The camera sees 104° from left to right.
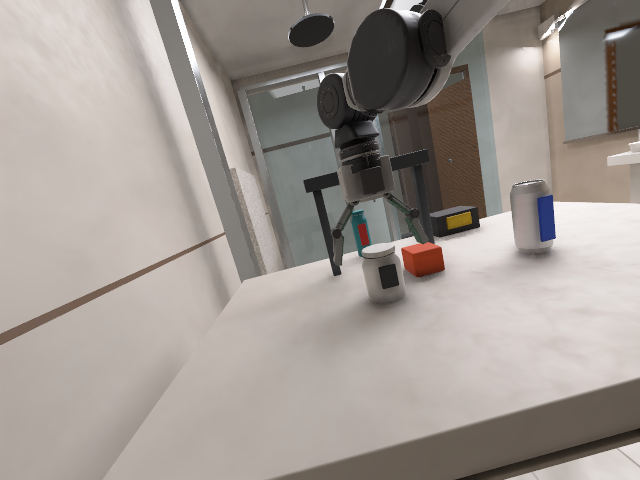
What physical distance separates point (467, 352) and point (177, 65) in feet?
4.33

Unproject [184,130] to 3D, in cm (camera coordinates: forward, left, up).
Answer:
(125.2, 68.0, 54.9)

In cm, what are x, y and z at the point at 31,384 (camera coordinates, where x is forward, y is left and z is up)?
(40.0, 46.2, -23.2)

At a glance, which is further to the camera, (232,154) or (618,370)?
(232,154)

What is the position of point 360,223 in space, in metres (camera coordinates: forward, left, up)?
(0.681, -0.110, 0.045)

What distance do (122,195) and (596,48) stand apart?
421.2 cm

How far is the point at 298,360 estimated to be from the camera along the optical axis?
0.33 meters

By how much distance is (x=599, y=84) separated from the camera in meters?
2.57

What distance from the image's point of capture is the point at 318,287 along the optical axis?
56.6cm

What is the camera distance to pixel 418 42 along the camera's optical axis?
0.813 ft

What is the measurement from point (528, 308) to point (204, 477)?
1.295 ft

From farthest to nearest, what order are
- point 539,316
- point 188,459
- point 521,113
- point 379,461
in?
point 521,113
point 539,316
point 188,459
point 379,461

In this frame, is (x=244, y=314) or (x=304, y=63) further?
(x=304, y=63)

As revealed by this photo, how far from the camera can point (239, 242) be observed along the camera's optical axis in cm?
114.0

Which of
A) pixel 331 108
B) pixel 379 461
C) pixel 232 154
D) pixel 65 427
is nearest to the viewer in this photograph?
pixel 379 461

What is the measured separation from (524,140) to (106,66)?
422.8 centimetres

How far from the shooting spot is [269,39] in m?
2.37

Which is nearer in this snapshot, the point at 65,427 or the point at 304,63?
the point at 65,427

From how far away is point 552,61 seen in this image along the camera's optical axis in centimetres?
300.6

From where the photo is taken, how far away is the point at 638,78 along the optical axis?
2281mm

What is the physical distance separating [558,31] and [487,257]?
4.16 meters

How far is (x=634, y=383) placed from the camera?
0.661ft

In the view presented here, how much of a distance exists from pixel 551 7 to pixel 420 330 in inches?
179.26
